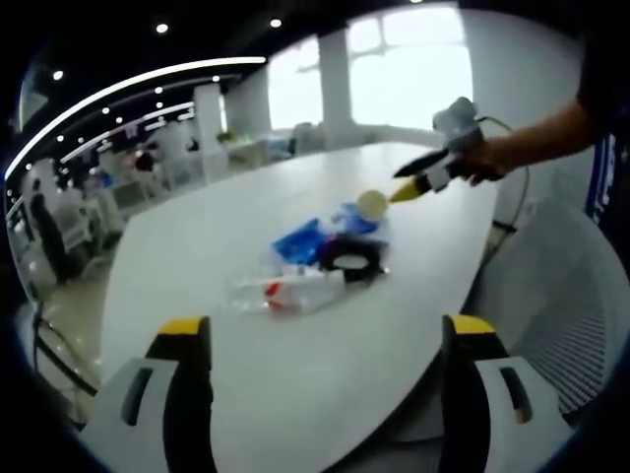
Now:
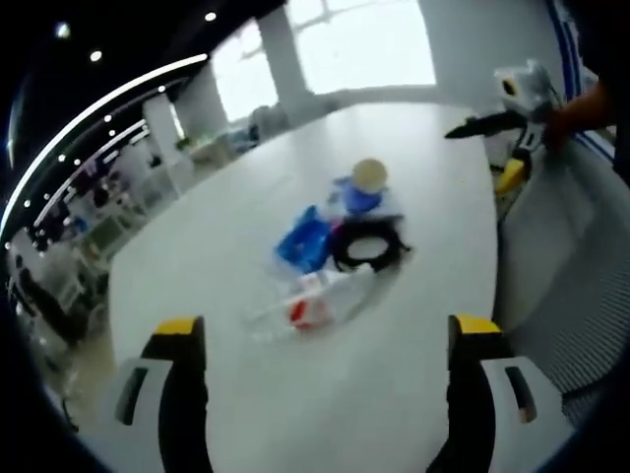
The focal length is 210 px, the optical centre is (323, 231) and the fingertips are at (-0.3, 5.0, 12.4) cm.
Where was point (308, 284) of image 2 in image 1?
[287, 271]
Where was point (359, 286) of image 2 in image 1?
[331, 286]
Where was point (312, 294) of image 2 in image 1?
[287, 279]
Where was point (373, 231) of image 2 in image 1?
[360, 250]
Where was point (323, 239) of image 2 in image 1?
[315, 247]
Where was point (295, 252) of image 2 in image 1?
[289, 250]
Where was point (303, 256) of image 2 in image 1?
[294, 255]
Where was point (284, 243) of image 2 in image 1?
[281, 242]
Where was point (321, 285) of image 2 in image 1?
[297, 274]
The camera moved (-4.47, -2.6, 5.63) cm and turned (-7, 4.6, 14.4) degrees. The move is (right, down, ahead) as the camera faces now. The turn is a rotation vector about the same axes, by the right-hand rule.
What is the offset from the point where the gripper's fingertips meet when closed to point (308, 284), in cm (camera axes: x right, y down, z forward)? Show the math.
Match in image 1: (287, 271)
Lens distortion: small
With the camera's turn undone = (287, 271) rotated by (7, -4.6, -14.4) degrees = (278, 255)
Parallax in x = 278 − 308 = -30 px
Pixels from centre = 278 − 323 = -45 px
Depth = (focal length × move right − pixels from centre × move ahead) / parallax = (210 × (-4.47) − (-45) × 5.63) / (-30) = (-938.7 − (-253.35)) / (-30) = -685.35 / (-30) = 22.8 cm
Right of the camera = (x − centre x) × depth / focal length = (308 − 323) × 22.8 / 210 = -1.6 cm
Down from the camera = (y − centre y) × depth / focal length = (284 − 231) × 22.8 / 210 = 5.8 cm
Offset = (right, down, depth) − fingertips = (-1.6, 5.8, 22.8) − (-0.3, 5.0, 12.4) = (-1.3, 0.8, 10.4) cm
Between the fingers? no
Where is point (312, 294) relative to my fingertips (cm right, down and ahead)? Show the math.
Match in image 1: (287, 279)
Lens distortion: small
With the camera's turn undone = (287, 279) rotated by (7, -4.6, -14.4) degrees = (280, 263)
Parallax in x = 280 − 312 = -32 px
Pixels from centre = 280 − 323 = -43 px
Depth = (focal length × move right − pixels from centre × move ahead) / parallax = (210 × (-4.47) − (-43) × 5.63) / (-32) = (-938.7 − (-242.09)) / (-32) = -696.61 / (-32) = 21.8 cm
Right of the camera ≈ -1.2 cm
Down from the camera ≈ 6.7 cm
Offset = (right, down, depth) − fingertips = (-1.2, 6.7, 21.8) − (-0.3, 5.0, 12.4) = (-0.9, 1.7, 9.4) cm
Between the fingers? no
